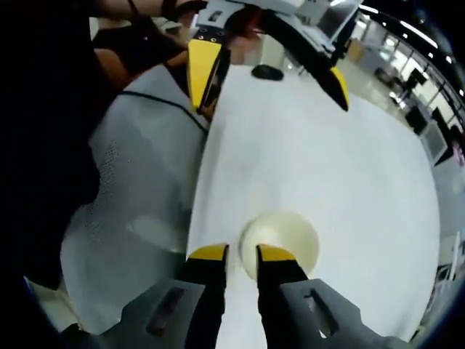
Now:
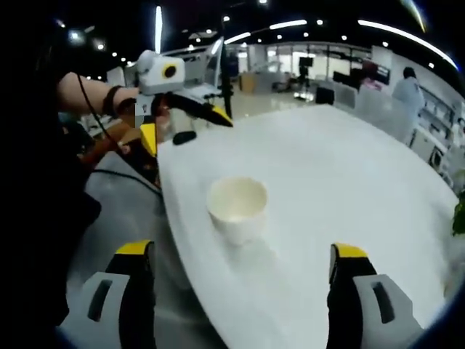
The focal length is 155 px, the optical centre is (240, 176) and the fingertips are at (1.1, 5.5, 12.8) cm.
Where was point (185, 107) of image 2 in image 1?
[289, 43]
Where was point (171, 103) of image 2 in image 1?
[267, 28]
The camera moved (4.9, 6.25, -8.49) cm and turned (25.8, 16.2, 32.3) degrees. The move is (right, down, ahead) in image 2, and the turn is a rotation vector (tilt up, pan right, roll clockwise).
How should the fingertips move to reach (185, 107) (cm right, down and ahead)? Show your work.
Match in image 1: (289, 43)
Lens distortion: too large to triangulate
Estimated depth: about 24.5 cm
Right of the camera: about -9.9 cm
Down from the camera: about -12.5 cm
Offset = (right, down, depth) - fingertips = (-9.9, -12.5, 24.5) - (1.1, 5.5, 12.8) = (-11.0, -18.0, 11.7) cm
Between the fingers? no
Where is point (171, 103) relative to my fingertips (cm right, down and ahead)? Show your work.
Match in image 1: (267, 28)
Lens distortion: too large to triangulate
Estimated depth: about 24.0 cm
Right of the camera: about -12.8 cm
Down from the camera: about -13.5 cm
Offset = (right, down, depth) - fingertips = (-12.8, -13.5, 24.0) - (1.1, 5.5, 12.8) = (-13.9, -19.0, 11.2) cm
Between the fingers? no
